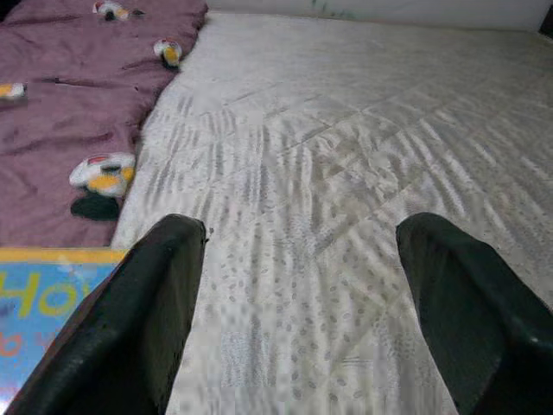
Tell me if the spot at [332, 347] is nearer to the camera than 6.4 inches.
No.
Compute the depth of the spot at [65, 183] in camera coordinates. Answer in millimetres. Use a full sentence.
Measured from the camera, the spot at [65, 183] is 460 millimetres away.
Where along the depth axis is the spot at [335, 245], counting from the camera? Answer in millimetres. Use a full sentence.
From the lens, the spot at [335, 245] is about 439 millimetres away.
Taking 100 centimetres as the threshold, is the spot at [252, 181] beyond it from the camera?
No.
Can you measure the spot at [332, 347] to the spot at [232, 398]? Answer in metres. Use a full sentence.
A string stretched from the spot at [332, 347] to the spot at [232, 398] would measure 0.102 metres.
